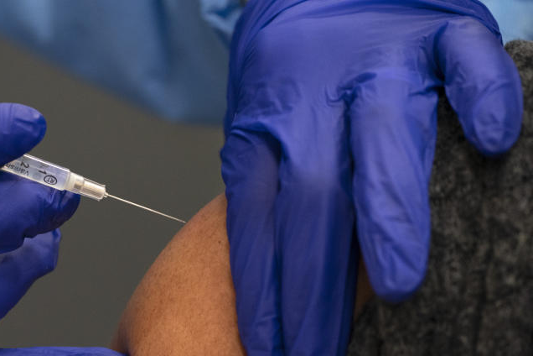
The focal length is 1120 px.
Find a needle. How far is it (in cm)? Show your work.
Location: (146, 208)
Edges: (106, 194), (186, 222)
Apparent span = sqrt((186 - 106)^2 + (222 - 194)^2) = 85 px
Physical span: about 2.4 cm
Depth = focal length * physical span / apparent span = 1120 * 2.4 / 85 = 31.6 cm
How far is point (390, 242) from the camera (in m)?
0.26
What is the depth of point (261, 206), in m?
0.28
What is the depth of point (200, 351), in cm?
28.7
